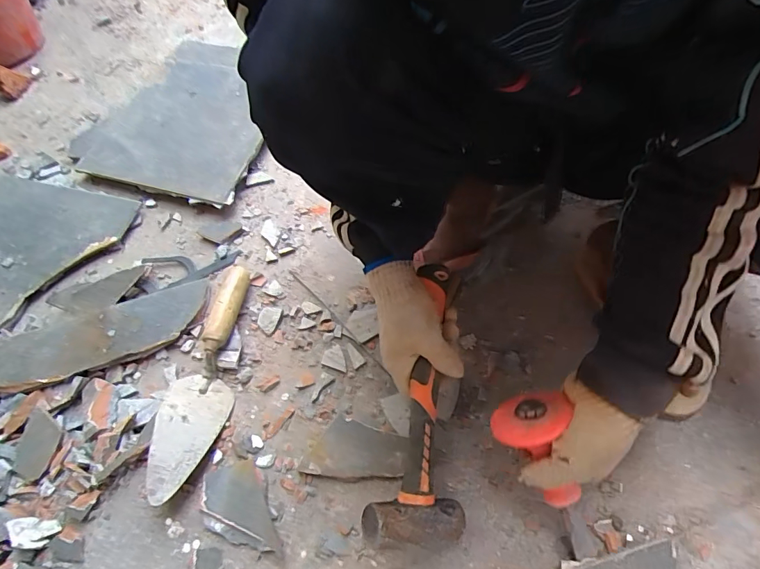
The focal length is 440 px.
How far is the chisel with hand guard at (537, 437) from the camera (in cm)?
42.0
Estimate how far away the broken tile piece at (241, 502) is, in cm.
50.1
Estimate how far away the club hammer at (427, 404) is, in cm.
46.2
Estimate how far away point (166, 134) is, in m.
0.787
